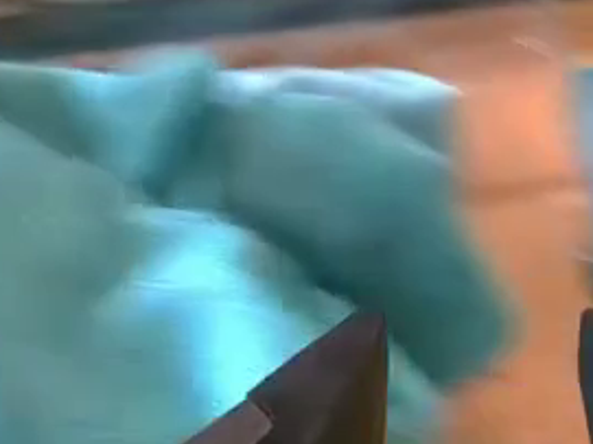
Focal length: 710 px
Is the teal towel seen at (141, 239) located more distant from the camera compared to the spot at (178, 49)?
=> Nope
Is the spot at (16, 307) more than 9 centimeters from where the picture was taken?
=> Yep
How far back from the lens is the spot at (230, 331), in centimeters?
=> 18.7 centimeters
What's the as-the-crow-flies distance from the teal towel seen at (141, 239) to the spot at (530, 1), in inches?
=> 9.2 inches
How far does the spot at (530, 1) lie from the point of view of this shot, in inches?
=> 13.2 inches
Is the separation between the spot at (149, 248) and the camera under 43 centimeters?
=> Yep
